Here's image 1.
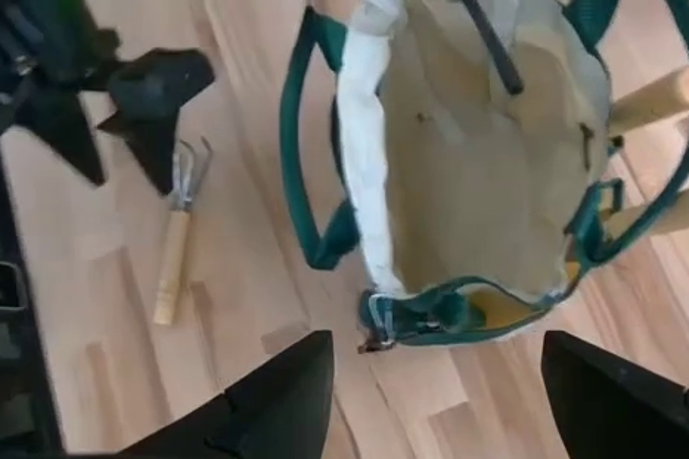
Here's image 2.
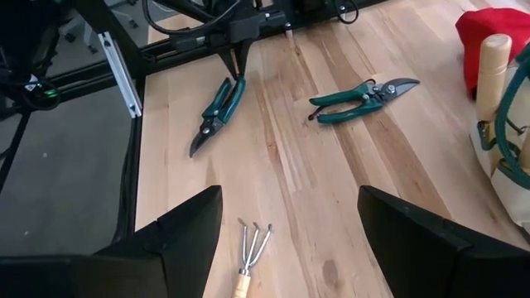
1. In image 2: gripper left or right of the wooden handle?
left
